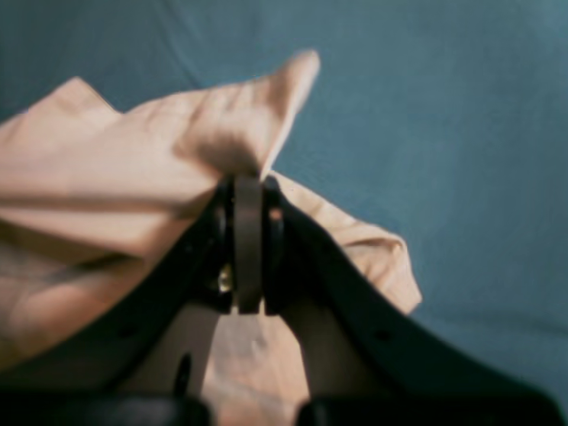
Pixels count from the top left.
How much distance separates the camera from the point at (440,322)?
The point at (440,322) sits about 18.5 cm away.
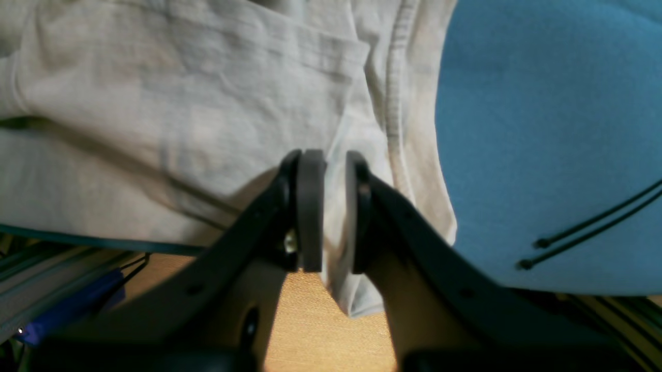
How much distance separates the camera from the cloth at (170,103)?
The cloth at (170,103) sits about 14.7 cm away.
